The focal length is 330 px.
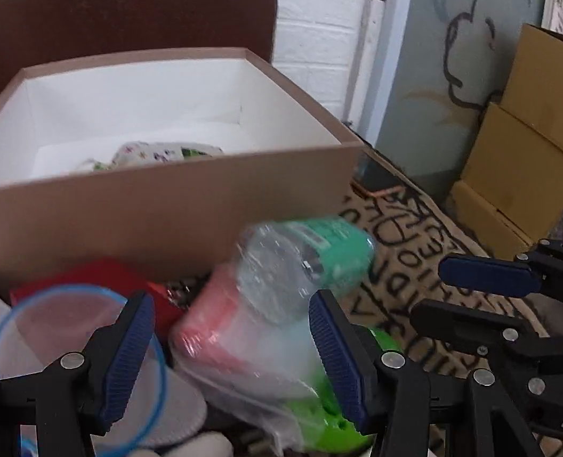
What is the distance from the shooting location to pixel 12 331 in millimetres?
121

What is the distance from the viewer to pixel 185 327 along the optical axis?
0.582ft

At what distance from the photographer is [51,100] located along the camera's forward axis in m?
0.307

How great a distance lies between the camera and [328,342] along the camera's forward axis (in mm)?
93

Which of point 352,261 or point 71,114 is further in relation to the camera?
point 71,114

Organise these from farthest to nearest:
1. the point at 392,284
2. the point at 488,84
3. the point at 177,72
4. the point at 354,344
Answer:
the point at 488,84, the point at 177,72, the point at 392,284, the point at 354,344

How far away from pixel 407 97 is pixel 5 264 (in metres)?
0.754

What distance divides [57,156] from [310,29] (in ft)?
1.412

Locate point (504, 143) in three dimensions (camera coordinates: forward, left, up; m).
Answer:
(0.787, -0.660, 0.234)

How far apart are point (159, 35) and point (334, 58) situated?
32.2 centimetres

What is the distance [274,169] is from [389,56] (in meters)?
0.482

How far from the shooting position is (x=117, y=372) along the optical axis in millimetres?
70

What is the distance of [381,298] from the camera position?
275 millimetres

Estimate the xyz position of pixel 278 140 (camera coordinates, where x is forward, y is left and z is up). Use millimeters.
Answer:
(351, 3, 94)

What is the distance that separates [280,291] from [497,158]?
93.6 centimetres

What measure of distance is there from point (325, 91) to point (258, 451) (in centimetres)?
56.9

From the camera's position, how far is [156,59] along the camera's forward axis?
1.122 ft

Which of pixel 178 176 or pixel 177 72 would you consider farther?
pixel 177 72

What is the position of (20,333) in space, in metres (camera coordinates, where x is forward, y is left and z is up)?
(0.124, 0.129, -0.056)

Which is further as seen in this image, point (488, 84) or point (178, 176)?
point (488, 84)

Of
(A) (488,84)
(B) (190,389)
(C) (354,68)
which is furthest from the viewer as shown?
(A) (488,84)

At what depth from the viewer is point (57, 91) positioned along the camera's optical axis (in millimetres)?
303

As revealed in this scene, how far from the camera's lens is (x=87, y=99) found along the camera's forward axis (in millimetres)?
331
